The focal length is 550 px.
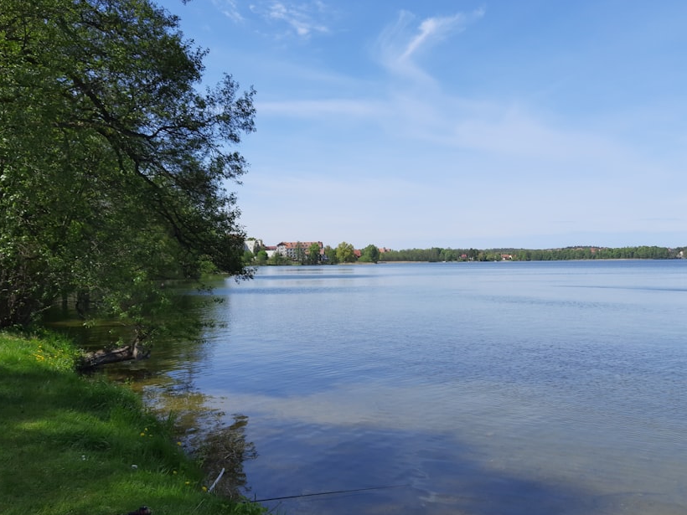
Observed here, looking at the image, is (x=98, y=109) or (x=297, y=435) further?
(x=98, y=109)

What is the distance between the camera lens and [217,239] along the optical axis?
1589 centimetres

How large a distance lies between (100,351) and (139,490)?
42.2ft

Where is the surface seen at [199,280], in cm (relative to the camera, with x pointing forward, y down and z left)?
(1586, 69, 424)

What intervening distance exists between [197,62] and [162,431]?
10.2 m

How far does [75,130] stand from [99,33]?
254cm

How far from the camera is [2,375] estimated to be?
9557mm

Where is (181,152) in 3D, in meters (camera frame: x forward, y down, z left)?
(14.89, -2.89, 4.49)

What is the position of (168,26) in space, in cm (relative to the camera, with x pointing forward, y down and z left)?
(1475, -633, 480)

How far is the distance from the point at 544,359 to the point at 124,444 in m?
17.3

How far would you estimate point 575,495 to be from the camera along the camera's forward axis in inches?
346

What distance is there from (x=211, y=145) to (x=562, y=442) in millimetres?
11451

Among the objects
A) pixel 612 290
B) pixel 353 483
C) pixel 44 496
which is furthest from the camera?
pixel 612 290

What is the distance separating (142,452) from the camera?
721 centimetres

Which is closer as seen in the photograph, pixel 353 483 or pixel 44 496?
pixel 44 496

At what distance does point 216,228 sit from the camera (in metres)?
16.0

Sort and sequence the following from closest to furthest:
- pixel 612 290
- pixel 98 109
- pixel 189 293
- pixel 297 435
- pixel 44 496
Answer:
pixel 44 496 < pixel 297 435 < pixel 98 109 < pixel 189 293 < pixel 612 290

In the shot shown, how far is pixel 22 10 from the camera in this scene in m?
12.3

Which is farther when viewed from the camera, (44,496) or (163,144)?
(163,144)

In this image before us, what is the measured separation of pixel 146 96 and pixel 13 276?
672 centimetres

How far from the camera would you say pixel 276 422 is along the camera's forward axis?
1203 centimetres

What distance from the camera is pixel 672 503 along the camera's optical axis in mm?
8578

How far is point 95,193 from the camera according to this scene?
14.0 metres
